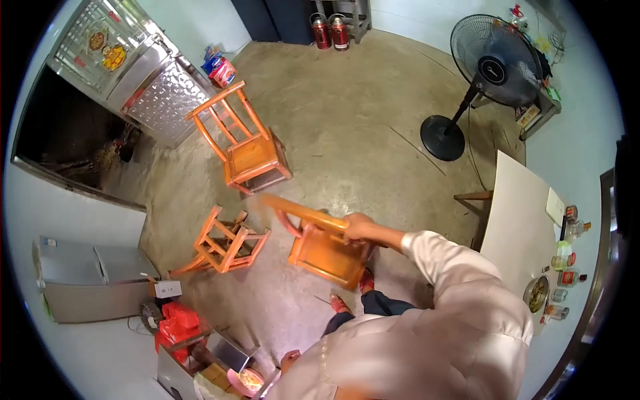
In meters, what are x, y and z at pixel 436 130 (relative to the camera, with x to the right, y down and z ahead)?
(0.889, -0.435, 1.328)

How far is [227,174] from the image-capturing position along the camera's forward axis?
1226 millimetres

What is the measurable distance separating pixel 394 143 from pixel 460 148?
557mm

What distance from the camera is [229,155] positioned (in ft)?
4.173

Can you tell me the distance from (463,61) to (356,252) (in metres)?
1.008

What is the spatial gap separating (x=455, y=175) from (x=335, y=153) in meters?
0.916

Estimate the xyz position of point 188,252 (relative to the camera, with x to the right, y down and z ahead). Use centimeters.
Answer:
(-113.1, 56.3, 146.2)

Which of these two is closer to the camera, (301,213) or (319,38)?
(301,213)

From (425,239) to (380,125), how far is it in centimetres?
123.2

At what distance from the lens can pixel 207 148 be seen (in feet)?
5.823

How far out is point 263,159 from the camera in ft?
3.957

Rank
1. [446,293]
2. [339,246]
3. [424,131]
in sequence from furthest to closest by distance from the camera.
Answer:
[424,131] → [339,246] → [446,293]

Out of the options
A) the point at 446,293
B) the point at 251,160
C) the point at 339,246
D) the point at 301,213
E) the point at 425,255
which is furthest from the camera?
the point at 251,160

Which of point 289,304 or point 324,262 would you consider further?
point 289,304

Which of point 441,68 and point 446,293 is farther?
point 441,68

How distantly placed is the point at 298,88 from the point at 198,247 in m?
1.391

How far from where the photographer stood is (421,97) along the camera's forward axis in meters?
1.392

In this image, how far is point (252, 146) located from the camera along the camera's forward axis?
1.244 metres

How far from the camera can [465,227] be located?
3.778 feet

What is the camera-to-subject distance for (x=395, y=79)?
4.618 ft

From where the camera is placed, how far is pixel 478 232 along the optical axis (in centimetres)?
113.3

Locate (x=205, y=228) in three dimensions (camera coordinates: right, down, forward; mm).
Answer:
(-683, 244, 1097)

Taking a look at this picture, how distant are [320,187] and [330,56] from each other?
1266 millimetres
